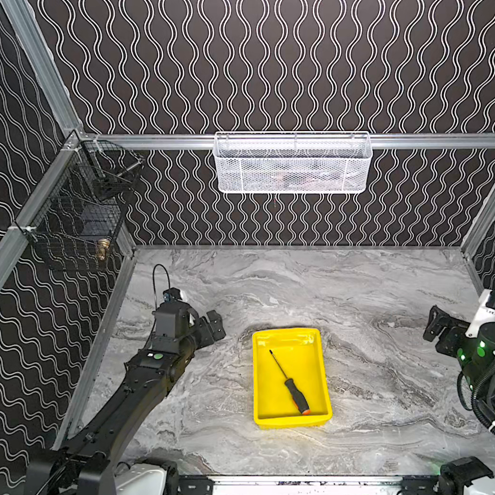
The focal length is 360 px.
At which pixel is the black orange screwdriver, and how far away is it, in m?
(298, 399), 0.876 m
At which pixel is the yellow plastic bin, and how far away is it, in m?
(299, 353), 0.965 m
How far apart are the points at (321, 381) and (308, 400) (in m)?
0.066
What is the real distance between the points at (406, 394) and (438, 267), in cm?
47.9
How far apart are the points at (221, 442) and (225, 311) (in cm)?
37.3
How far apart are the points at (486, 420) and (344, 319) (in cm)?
55.1
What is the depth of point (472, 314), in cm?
106.2
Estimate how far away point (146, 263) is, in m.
1.189
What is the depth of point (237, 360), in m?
0.967
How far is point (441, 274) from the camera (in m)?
1.163
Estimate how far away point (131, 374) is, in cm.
57.9
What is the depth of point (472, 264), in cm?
125.6
